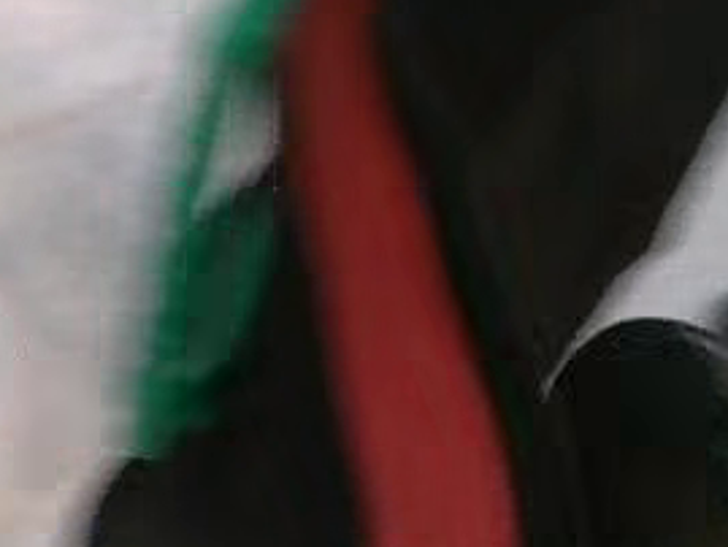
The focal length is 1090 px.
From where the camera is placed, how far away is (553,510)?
0.086m

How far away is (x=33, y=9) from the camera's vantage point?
0.762m

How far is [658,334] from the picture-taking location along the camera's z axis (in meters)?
0.098

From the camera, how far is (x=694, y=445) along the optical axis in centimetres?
8.2

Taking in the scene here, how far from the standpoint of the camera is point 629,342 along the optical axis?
99 mm
